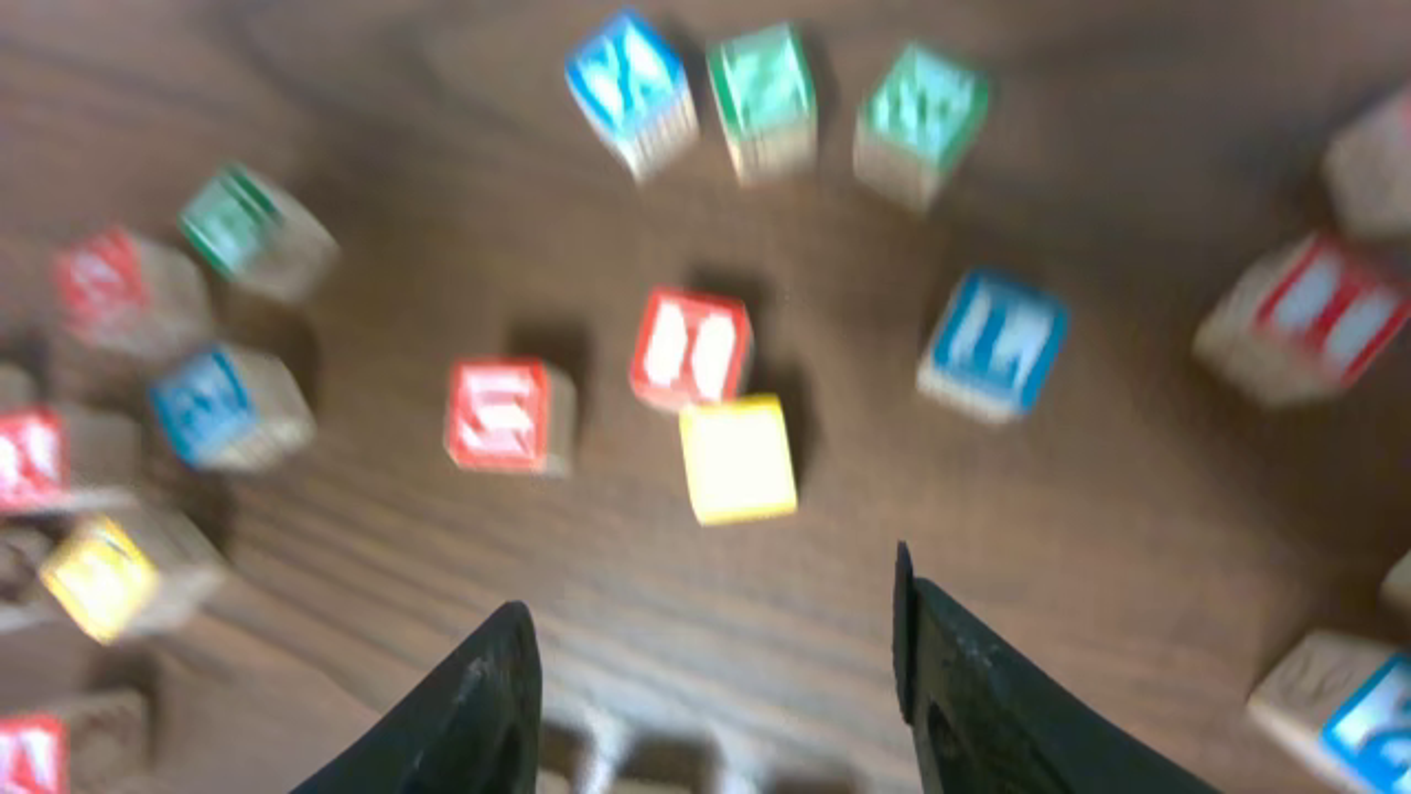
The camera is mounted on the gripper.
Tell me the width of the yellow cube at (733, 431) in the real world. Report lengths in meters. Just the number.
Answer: 0.030
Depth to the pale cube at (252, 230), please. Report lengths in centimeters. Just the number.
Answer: 24.4
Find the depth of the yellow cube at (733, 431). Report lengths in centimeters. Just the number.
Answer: 21.0
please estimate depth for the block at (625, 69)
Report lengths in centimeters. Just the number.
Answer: 23.2
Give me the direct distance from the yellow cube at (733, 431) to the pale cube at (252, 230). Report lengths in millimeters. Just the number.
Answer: 180
